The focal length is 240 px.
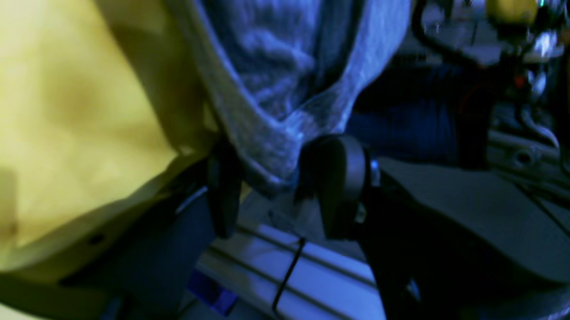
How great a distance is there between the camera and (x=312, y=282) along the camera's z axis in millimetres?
200

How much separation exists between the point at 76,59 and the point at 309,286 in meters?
0.20

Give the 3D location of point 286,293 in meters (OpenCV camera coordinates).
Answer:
(-0.003, 0.108, 0.199)

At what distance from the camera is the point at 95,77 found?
68 millimetres

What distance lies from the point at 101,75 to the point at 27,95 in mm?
17

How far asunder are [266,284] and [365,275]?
0.271ft

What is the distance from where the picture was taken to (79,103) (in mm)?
66

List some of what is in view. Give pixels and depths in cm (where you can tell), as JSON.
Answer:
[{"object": "T-shirt", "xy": [285, 89]}, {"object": "cloth", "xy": [67, 111], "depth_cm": 6.5}]

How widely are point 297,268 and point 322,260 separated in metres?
0.02

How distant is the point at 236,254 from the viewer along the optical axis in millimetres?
227

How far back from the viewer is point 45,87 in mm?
59

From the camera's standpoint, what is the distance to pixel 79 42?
0.206 ft

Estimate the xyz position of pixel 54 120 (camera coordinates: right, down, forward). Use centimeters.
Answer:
(-6.2, -1.1, 6.3)

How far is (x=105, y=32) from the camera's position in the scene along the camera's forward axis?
67mm

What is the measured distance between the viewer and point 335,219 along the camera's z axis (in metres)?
0.09
